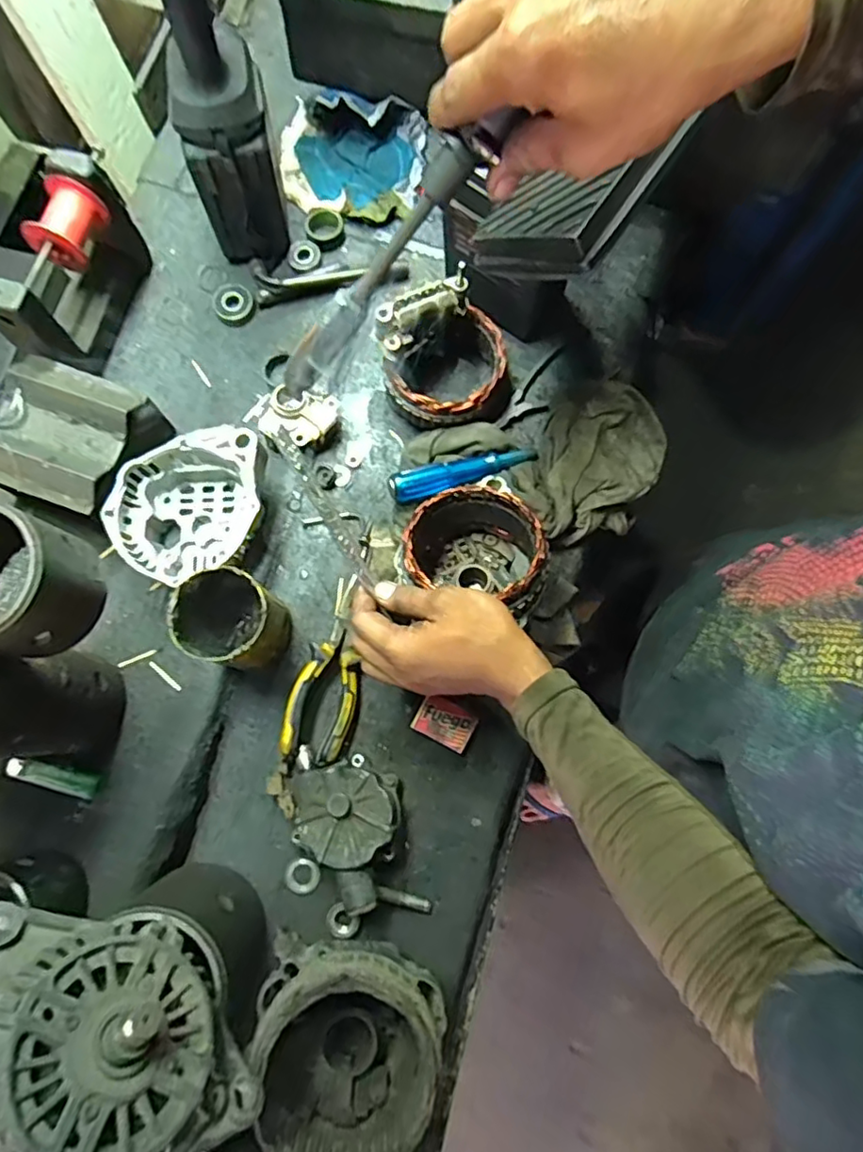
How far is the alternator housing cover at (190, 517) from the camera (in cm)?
56.4
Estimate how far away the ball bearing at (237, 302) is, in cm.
63.8
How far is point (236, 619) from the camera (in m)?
0.49
